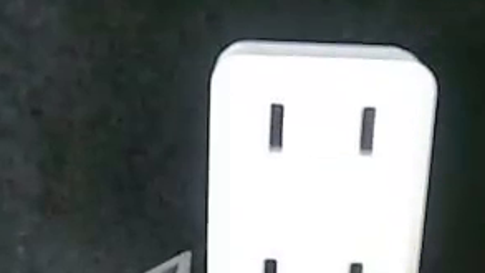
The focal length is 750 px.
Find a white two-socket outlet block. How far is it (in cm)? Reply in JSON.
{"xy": [320, 128], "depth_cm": 10.4}
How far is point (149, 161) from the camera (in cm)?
12.6
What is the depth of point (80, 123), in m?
0.125
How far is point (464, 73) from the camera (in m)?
0.119
